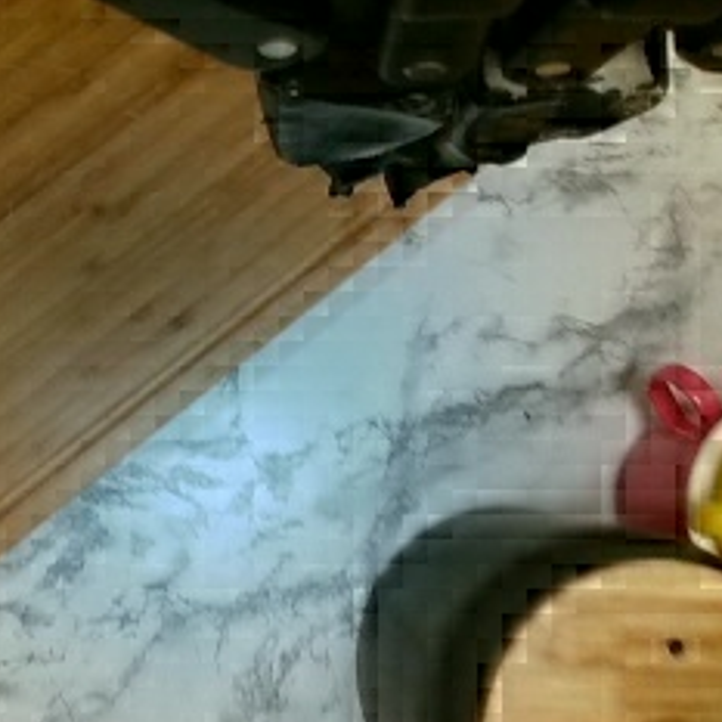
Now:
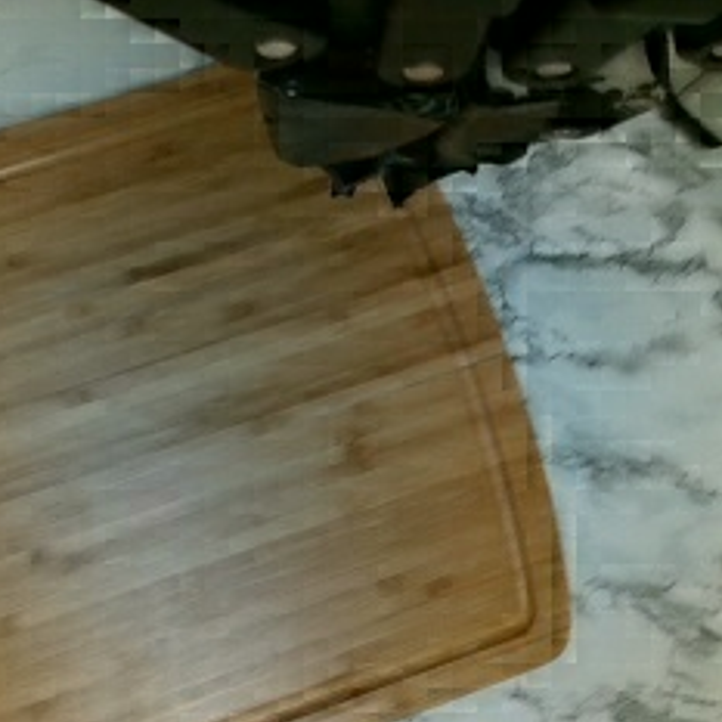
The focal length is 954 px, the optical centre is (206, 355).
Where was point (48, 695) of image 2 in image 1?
[142, 302]
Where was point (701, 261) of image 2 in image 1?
out of view
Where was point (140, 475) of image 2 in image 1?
[150, 123]
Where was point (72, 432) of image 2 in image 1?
[86, 109]
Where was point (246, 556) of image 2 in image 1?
[250, 155]
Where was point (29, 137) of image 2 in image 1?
out of view
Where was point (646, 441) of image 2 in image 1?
out of view
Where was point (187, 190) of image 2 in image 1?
out of view
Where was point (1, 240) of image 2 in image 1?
out of view
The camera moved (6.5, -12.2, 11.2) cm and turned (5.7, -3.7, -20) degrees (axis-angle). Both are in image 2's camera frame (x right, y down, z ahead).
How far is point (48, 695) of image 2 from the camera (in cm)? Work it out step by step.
Same point in image 1: (142, 302)
Lens distortion: small
With the camera's turn undone = (142, 302) rotated by (-5.7, 3.7, 20) degrees = (208, 387)
Parallax in y = 387 - 695 = -308 px
Pixels from centre = 387 - 355 = 32 px
Depth = (focal length * move down - pixels from centre * move ahead) / parallax = (954 * (-12.2) - 32 * 11.2) / (-308) = (-11638.8 - 358.4) / (-308) = -11997.2 / (-308) = 39.0 cm
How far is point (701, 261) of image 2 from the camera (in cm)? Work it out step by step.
Same point in image 1: out of view, so can't triangulate
Depth by eye ~ 45.7 cm
